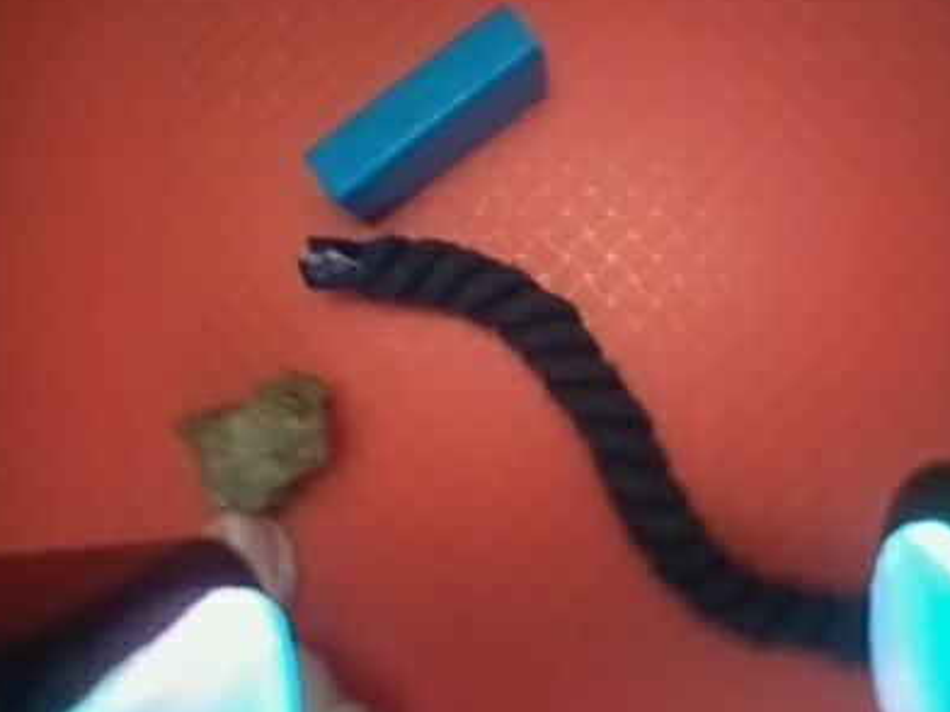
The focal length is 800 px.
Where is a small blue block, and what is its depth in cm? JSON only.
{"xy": [393, 148], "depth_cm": 18.8}
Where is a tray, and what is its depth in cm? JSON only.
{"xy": [851, 170], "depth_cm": 21.3}
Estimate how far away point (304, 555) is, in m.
0.207
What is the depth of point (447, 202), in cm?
21.2
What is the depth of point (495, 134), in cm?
21.3
